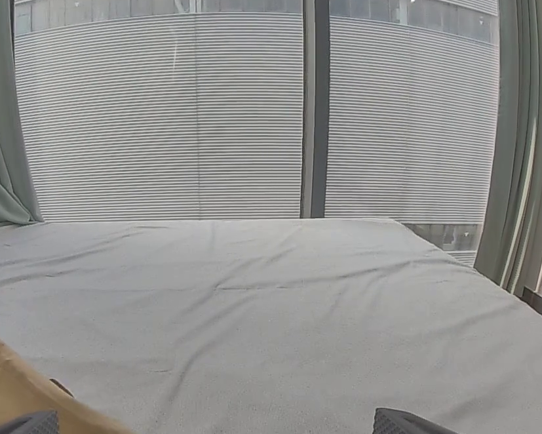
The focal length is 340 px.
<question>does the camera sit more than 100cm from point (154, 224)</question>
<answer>Yes</answer>
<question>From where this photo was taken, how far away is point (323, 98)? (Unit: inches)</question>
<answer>Point (323, 98) sits about 56.2in away.</answer>
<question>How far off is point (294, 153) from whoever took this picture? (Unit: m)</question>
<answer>I'd say 1.606m.</answer>
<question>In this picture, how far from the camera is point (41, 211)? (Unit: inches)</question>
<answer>Looks like 55.1in.</answer>
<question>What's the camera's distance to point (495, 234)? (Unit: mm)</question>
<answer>About 1568mm from the camera.</answer>
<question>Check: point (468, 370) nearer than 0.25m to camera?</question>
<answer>No</answer>
